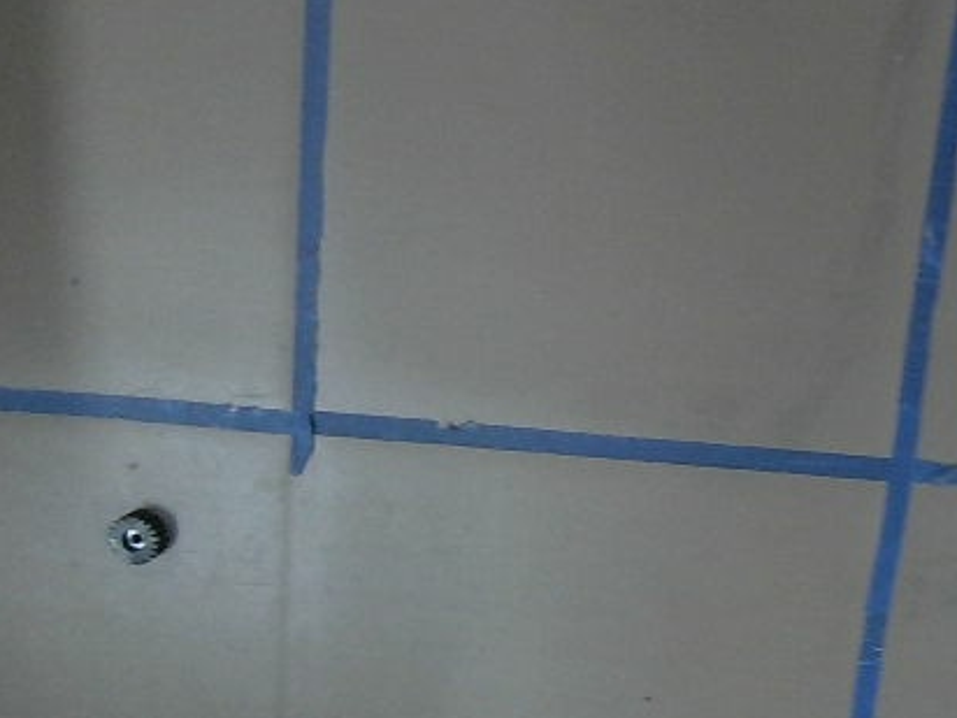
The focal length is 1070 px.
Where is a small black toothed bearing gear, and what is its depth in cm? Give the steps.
Location: (142, 533)
Endpoints: (115, 549), (171, 521)
Apparent span = sqrt((171 - 115)^2 + (549 - 521)^2) = 63 px
True span ≈ 2.5 cm
Depth = focal length * true span / apparent span = 1070 * 2.5 / 63 = 42.5 cm
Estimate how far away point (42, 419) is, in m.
0.44
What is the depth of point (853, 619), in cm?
45.8
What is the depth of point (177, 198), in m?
0.42
